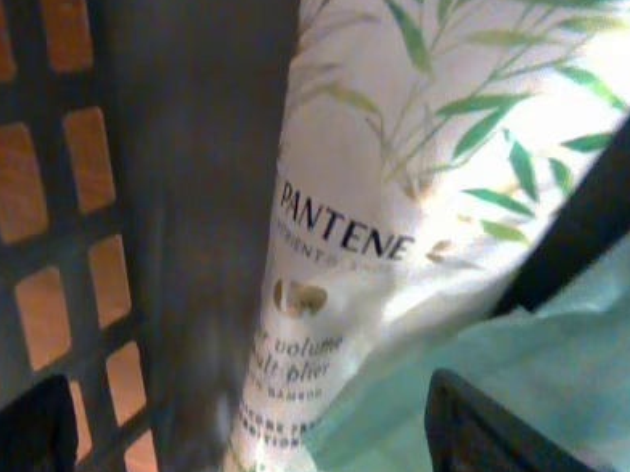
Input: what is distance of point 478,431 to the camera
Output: Point 478,431 sits about 7.8 centimeters away.
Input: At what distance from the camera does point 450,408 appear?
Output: I'd say 8.7 centimeters.
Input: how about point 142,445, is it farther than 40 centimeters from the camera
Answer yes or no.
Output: no
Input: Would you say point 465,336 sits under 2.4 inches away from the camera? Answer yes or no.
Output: no
